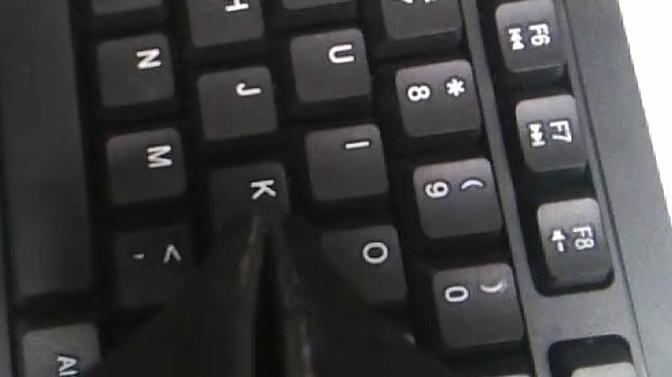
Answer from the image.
Relative to the jaws and in their own frame, the keyboard at (234, 3) is 0.6 centimetres left, 4.7 centimetres up and 3.4 centimetres forward.
